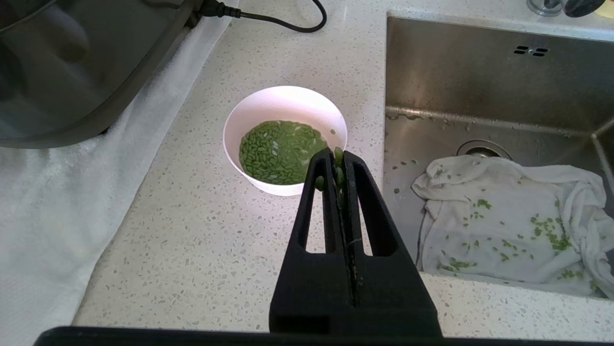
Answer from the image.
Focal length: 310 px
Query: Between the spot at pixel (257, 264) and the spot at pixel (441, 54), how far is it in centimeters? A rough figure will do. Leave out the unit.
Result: 46
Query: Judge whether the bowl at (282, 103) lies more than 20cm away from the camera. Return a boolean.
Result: True
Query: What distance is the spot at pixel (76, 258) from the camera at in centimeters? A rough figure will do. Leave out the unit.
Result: 28
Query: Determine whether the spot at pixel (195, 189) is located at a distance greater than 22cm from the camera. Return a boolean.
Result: True
